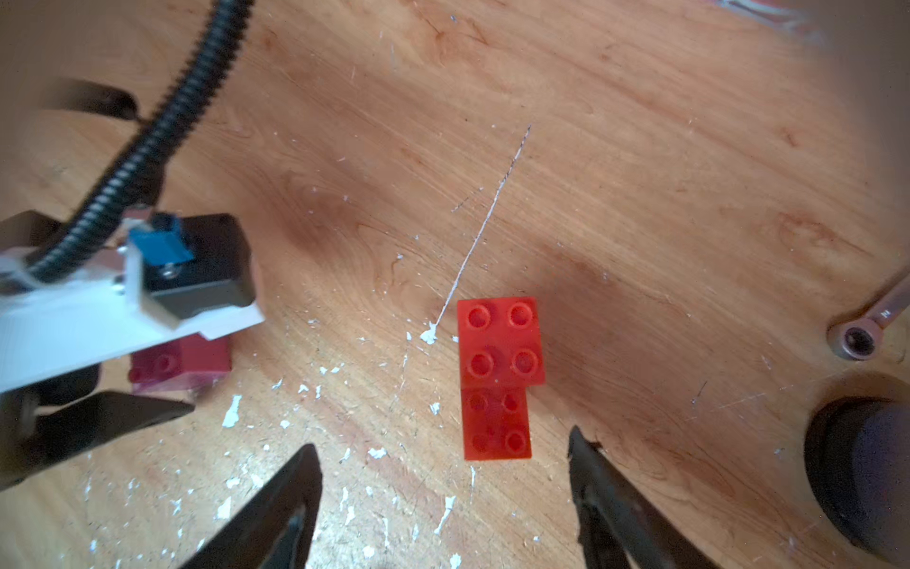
To bring the red lego brick near (187, 362) to the horizontal middle of the image, push it to the right.
In the photo, the red lego brick near (187, 362) appears, relative to the red lego tower near (500, 354), more to the left.
versus the red lego tower near (500, 354), the red lego brick near (187, 362) in camera depth: farther
